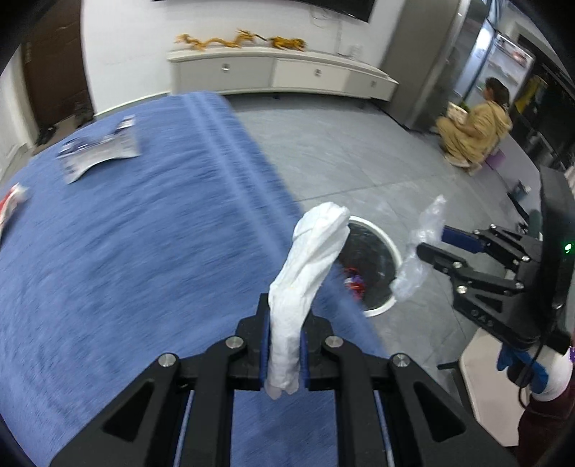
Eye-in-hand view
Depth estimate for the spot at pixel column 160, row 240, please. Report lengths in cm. 21.6 cm
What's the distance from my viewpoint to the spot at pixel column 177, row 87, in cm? 90.2 cm
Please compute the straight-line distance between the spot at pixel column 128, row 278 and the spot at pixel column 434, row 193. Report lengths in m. 1.544 m
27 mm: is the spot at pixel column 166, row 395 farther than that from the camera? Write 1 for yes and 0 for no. 1
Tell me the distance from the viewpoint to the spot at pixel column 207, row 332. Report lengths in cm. 18.2 cm
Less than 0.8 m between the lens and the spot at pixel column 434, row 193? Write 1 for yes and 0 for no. 0
